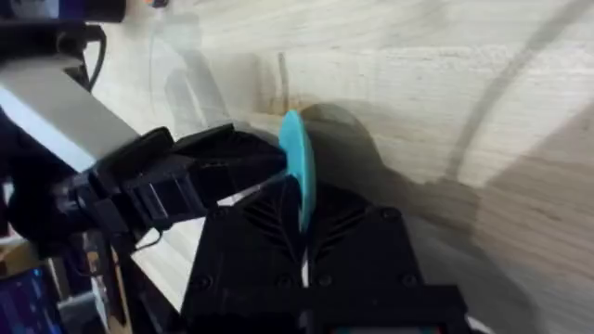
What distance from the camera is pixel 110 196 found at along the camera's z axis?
0.719 ft

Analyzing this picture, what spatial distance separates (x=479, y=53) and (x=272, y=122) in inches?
6.09

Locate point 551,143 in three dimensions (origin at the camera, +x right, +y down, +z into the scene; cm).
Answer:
(10.1, -0.8, 13.6)

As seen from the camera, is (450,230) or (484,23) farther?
(450,230)

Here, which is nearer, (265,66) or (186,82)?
(265,66)

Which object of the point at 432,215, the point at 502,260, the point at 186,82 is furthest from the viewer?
the point at 186,82

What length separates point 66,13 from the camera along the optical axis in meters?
0.41

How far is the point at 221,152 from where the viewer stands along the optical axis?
9.66 inches

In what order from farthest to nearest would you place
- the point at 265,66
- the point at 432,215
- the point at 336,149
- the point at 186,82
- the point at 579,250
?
the point at 186,82, the point at 265,66, the point at 336,149, the point at 432,215, the point at 579,250

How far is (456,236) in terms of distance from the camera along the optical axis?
0.17 m

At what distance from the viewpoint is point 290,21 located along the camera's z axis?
0.749 ft

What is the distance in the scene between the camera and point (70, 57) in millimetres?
286

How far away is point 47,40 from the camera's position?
267 mm

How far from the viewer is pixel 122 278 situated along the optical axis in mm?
1295

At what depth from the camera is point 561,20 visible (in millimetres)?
126

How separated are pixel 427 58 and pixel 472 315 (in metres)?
0.14

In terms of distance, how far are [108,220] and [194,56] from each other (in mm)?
182

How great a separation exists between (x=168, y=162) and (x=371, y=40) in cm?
15.3

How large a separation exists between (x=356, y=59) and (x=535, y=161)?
104 mm

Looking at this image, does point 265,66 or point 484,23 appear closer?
point 484,23

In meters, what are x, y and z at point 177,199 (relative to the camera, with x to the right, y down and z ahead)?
(-0.079, 0.024, 0.218)

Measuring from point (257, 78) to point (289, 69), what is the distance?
0.04 meters

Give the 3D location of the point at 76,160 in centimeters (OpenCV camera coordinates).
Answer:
(-15.7, -0.1, 23.7)
